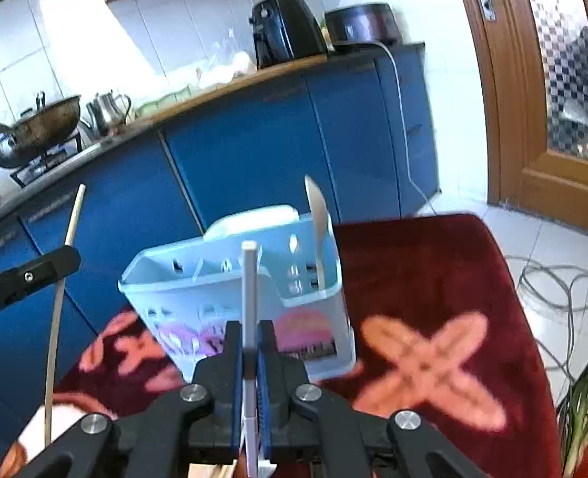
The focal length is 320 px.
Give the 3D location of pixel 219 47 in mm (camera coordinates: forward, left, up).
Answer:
(986, 241, 687)

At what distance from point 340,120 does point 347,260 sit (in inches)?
28.57

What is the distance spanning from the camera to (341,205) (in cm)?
112.4

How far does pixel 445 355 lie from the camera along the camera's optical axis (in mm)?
271

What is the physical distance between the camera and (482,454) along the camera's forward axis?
6.85 inches

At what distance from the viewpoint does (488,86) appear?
1.092m

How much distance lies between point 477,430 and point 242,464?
195mm

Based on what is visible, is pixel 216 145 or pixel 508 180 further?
pixel 508 180

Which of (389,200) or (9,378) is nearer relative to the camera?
(9,378)

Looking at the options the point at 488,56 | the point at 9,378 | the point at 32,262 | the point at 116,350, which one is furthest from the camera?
the point at 488,56

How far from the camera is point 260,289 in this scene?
233 millimetres

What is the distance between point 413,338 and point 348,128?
2.929 feet

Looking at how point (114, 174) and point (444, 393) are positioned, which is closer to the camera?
point (444, 393)

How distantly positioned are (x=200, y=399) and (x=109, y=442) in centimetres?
2.6

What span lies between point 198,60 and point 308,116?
589mm

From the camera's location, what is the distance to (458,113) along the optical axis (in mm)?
1296

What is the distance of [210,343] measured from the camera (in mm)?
271

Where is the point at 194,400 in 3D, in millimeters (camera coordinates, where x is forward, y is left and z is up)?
(70, 24, -40)

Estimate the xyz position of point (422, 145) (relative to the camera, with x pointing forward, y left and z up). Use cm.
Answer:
(139.1, -61.1, 43.4)

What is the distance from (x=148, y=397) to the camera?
298 mm

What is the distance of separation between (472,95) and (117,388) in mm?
1582

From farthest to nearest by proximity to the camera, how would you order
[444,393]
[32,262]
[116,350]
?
1. [116,350]
2. [444,393]
3. [32,262]

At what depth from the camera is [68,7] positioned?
28.78 inches
